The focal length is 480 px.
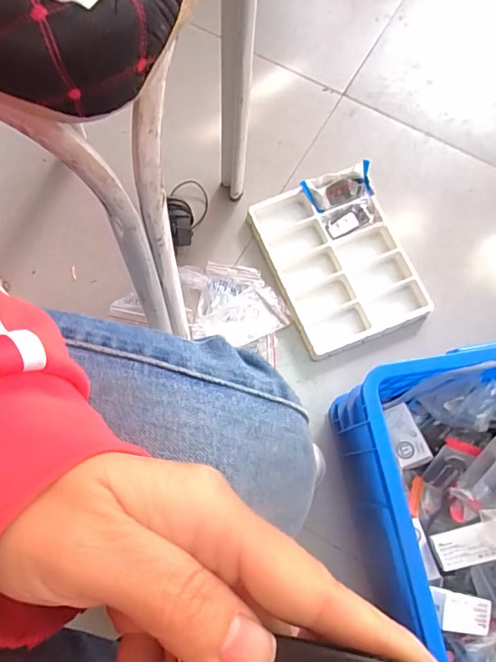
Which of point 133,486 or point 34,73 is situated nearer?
point 133,486

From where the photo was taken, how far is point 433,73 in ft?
2.78

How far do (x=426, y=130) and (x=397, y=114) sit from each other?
5.1 cm

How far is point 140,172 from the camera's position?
32.2 cm

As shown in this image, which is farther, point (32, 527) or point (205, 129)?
point (205, 129)

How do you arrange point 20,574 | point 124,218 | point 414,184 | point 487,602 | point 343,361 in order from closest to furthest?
point 20,574, point 124,218, point 487,602, point 343,361, point 414,184

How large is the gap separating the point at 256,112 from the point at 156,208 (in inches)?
20.35

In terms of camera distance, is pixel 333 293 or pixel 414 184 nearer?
pixel 333 293

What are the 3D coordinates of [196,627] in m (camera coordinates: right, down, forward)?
(-0.012, 0.067, 0.101)

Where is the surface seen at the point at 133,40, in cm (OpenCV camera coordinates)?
(-5.7, -14.0, 24.3)

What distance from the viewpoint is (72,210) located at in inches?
31.23

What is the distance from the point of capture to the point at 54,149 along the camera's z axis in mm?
285

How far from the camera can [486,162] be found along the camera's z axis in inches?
31.02

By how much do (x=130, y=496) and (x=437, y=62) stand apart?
93.8 cm

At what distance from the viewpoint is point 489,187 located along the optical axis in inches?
30.49

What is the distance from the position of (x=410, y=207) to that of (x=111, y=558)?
2.477 feet

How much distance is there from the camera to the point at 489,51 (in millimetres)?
852

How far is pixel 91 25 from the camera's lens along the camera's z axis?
0.23m

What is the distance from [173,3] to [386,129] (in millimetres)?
614

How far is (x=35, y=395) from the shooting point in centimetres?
14.2

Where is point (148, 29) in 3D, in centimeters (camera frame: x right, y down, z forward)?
(-5.0, -14.6, 24.6)

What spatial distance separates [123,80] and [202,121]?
1.859ft

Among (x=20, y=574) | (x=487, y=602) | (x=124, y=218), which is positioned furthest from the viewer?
(x=487, y=602)
